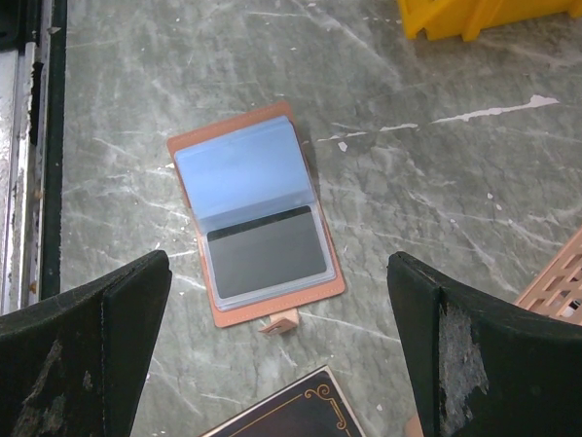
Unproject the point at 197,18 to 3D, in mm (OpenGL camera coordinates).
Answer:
(-91, 193, -365)

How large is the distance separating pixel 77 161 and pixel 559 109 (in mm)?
416

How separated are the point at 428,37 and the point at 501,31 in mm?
63

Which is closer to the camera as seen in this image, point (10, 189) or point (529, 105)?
point (529, 105)

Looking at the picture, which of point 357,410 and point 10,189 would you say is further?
point 10,189

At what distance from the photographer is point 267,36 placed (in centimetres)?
35.0

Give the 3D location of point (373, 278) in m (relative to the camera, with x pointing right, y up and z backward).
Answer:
(0.063, -0.046, -0.294)

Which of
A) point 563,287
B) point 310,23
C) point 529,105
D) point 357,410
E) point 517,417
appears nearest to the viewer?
point 517,417

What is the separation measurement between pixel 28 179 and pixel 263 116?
23.1 centimetres

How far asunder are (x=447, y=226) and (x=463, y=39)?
16.4cm

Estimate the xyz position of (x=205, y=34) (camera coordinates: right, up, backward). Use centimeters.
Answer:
(-8.1, 17.5, -35.9)

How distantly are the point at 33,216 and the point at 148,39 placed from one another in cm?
19.9

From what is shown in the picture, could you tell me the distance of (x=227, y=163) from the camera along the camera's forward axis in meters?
0.299

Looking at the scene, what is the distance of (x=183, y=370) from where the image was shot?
0.297 m

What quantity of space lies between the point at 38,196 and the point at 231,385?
0.814 feet

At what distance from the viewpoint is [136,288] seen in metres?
0.120

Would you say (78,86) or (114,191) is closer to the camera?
(114,191)

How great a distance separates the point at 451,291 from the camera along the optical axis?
9.7 centimetres

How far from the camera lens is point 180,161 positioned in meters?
0.299

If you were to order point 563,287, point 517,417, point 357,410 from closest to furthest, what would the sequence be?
point 517,417 < point 563,287 < point 357,410

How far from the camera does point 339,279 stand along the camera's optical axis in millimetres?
295

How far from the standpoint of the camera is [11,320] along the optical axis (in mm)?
85

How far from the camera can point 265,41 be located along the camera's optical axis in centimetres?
35.0
